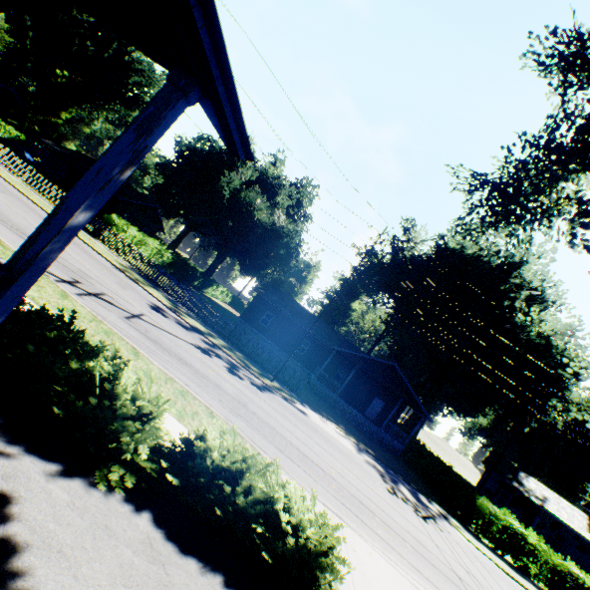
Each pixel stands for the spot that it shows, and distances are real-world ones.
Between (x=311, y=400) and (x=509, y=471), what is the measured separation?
28.2 m

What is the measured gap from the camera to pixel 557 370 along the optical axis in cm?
3446

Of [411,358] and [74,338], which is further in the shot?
[411,358]

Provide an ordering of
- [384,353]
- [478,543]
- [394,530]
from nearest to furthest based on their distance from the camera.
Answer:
1. [394,530]
2. [478,543]
3. [384,353]

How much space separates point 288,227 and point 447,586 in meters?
39.6

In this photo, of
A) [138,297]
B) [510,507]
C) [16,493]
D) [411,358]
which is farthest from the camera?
[411,358]

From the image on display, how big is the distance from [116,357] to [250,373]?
1265 centimetres

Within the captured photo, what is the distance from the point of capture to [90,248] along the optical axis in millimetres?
18540

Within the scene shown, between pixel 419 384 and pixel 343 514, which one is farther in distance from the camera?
pixel 419 384

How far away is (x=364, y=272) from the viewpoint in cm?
5842

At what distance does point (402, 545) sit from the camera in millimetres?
9698

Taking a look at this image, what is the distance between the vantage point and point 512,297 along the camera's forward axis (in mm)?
43795

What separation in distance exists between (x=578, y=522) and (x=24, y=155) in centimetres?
6372

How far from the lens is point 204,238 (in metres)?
68.0

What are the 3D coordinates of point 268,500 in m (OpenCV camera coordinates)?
(-0.42, 3.32, 5.11)

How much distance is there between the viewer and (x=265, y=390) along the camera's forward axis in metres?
16.5

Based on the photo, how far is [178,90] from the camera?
3033 millimetres

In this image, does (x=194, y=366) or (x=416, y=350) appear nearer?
(x=194, y=366)

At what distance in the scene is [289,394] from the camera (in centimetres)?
1950

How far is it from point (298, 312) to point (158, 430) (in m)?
32.2

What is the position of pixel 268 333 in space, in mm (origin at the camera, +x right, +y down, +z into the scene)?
(-2890, 4286, 35112)

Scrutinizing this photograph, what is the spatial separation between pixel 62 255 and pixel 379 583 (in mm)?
15061

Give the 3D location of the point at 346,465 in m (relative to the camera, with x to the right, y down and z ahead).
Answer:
(2.23, 7.42, 13.73)
